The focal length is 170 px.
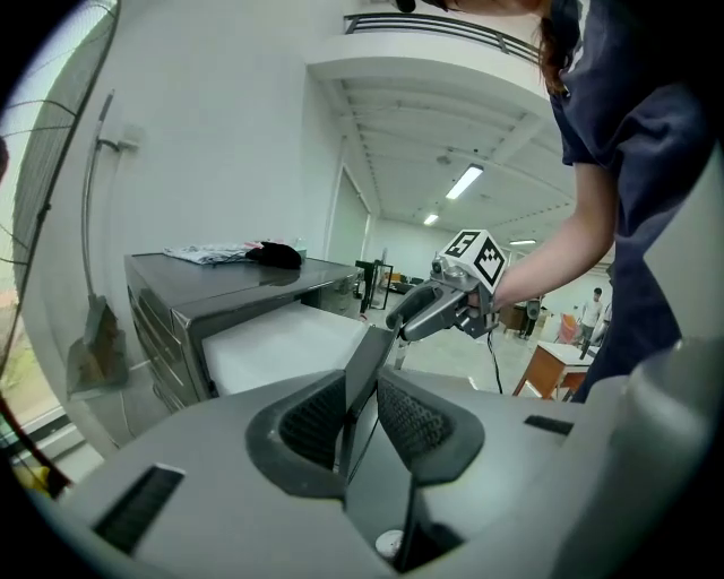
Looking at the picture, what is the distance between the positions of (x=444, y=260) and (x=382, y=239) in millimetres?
5267

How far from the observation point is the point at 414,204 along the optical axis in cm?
475.6

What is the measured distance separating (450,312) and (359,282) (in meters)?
0.38

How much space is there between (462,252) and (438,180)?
12.999 feet

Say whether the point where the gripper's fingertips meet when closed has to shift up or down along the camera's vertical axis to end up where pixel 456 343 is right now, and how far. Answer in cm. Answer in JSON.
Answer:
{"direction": "down", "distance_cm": 102.0}

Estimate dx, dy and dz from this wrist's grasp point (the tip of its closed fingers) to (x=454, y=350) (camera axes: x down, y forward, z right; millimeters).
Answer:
(1051, 2555, 1603)

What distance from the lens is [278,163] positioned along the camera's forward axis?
104.7 centimetres

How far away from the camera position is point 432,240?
5.05 m

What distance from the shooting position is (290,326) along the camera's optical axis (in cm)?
19.6

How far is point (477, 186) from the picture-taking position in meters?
2.88

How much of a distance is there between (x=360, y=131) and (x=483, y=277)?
3.00m

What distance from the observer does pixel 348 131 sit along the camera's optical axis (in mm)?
1904

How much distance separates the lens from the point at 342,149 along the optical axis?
6.593ft

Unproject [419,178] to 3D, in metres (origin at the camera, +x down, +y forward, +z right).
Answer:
(-2.362, 3.267, 1.258)

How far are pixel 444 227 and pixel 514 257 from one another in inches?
108.94

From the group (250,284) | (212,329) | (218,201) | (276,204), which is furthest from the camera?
(276,204)

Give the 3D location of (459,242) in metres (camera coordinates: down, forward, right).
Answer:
(-0.073, 0.257, 0.163)

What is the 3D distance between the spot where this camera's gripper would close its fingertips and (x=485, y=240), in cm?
23.4

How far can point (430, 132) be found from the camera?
5.965ft

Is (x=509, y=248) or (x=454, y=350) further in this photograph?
(x=509, y=248)

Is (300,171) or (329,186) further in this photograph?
(329,186)

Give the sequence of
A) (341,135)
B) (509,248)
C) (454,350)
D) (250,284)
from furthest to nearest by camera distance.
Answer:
(509,248) → (454,350) → (341,135) → (250,284)

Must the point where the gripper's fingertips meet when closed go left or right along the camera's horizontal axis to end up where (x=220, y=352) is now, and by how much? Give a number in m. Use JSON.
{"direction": "left", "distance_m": 0.135}

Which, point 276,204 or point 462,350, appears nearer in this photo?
point 276,204

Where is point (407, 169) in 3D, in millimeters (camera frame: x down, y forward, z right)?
(-2363, 2991, 935)

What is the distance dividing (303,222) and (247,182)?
0.82 metres

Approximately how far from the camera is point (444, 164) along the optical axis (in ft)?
6.36
